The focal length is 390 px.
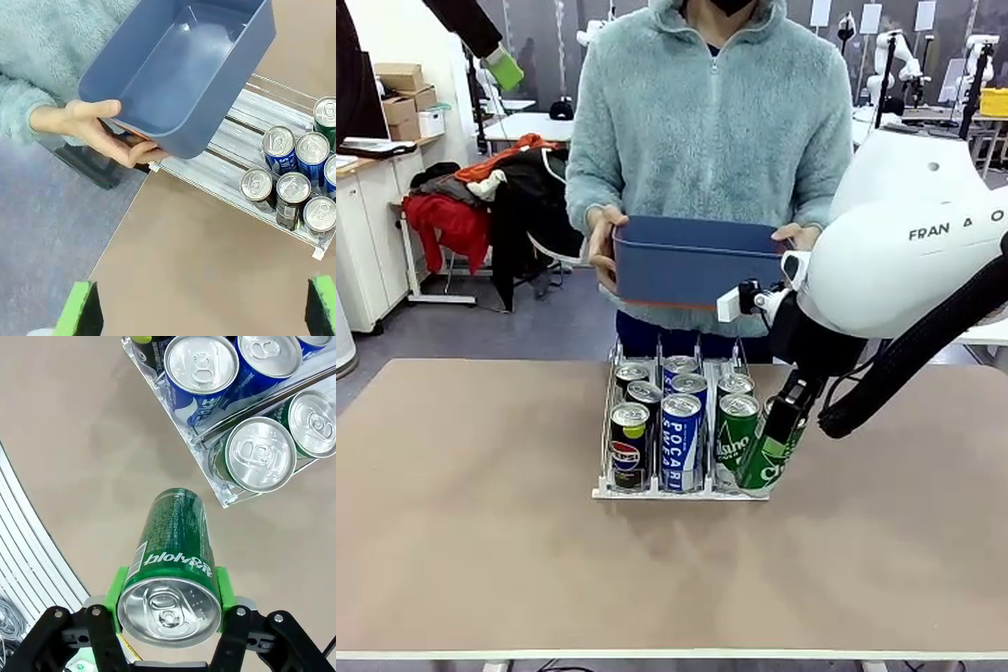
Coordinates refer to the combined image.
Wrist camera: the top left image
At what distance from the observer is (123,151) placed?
54.6 centimetres

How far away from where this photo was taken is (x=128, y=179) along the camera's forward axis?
1.85 metres

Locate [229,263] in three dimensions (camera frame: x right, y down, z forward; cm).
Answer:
(10.9, 17.2, 68.4)

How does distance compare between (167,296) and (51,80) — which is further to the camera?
(167,296)

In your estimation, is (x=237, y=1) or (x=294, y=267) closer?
(x=237, y=1)

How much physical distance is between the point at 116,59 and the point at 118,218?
1289 millimetres

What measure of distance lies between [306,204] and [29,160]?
1860mm

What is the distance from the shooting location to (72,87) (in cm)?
66.8

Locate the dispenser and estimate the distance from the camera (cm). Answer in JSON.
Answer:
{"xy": [230, 145], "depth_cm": 74.2}

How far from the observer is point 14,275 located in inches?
76.40

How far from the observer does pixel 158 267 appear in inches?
28.77

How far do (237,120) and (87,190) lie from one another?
1308 millimetres

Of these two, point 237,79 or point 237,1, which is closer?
point 237,79

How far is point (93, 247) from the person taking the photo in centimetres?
181.8

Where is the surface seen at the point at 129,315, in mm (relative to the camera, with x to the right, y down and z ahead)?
(-79, 289, 725)

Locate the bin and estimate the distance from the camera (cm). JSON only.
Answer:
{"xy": [182, 64], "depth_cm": 61.8}

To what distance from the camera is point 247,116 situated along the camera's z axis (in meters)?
0.75

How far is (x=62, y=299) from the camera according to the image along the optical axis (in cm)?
179.5

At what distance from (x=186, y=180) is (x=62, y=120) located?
0.982 ft
